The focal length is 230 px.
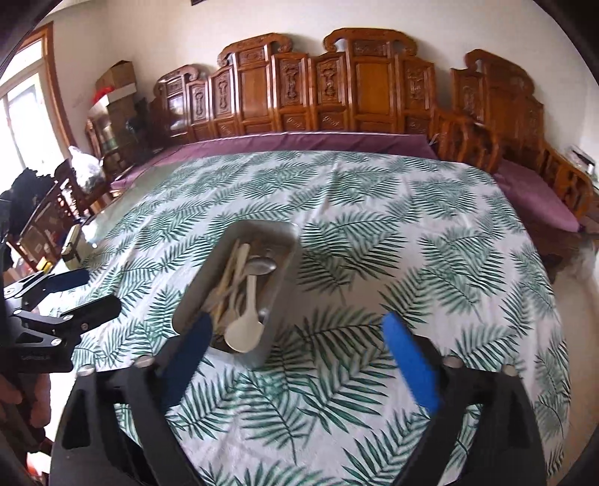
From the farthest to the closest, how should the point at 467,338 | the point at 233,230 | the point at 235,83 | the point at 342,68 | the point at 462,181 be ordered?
the point at 235,83 → the point at 342,68 → the point at 462,181 → the point at 233,230 → the point at 467,338

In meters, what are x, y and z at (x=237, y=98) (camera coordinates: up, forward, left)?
(0.982, 1.200, 0.385)

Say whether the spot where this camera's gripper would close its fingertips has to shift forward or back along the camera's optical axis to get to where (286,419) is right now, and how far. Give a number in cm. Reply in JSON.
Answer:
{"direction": "forward", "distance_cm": 7.1}

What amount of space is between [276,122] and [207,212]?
100.7cm

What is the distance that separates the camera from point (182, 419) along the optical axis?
19.8 cm

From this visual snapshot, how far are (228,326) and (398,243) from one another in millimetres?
289

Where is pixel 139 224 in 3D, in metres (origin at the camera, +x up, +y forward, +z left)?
(0.075, 0.516, 0.429)

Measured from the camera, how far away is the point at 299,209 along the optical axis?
1.491 feet

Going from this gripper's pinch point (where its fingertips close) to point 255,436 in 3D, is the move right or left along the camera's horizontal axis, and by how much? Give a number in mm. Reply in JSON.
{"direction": "left", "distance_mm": 47}

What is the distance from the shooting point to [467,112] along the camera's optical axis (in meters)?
0.83

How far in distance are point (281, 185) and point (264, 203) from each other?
0.08 m

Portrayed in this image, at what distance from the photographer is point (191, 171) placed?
704 mm

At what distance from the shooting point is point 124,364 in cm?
24.8

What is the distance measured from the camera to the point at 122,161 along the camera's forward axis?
1.29 meters

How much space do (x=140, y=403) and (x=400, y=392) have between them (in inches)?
9.80

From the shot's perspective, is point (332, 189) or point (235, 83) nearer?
point (332, 189)

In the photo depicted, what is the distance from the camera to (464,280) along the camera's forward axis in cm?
28.7

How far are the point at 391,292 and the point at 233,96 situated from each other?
4.902 ft

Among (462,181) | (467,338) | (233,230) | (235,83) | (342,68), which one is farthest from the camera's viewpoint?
(235,83)

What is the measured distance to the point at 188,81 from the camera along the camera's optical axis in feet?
3.90

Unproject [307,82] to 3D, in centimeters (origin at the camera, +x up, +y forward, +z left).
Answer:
(95.9, 104.1, -5.0)

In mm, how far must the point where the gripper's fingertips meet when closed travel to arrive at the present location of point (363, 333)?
167

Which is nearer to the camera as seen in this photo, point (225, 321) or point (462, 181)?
point (225, 321)

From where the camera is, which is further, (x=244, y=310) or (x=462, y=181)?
(x=462, y=181)

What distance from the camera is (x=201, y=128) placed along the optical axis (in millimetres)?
1375

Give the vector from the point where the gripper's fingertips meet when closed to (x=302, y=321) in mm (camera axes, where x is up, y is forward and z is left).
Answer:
(-52, 156, -4)

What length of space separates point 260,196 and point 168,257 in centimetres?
24.4
